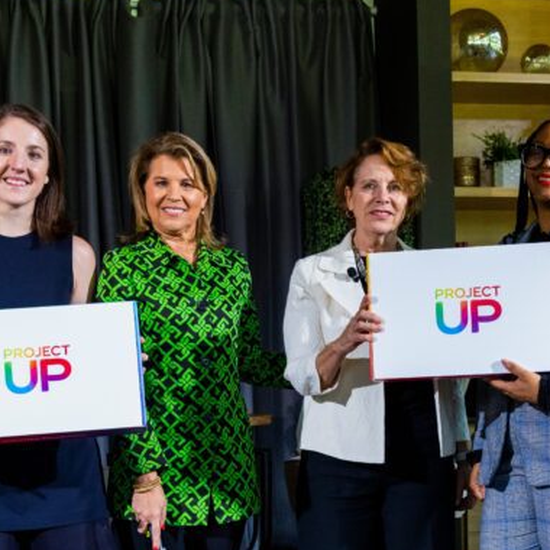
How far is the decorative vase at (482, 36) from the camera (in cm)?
472.3
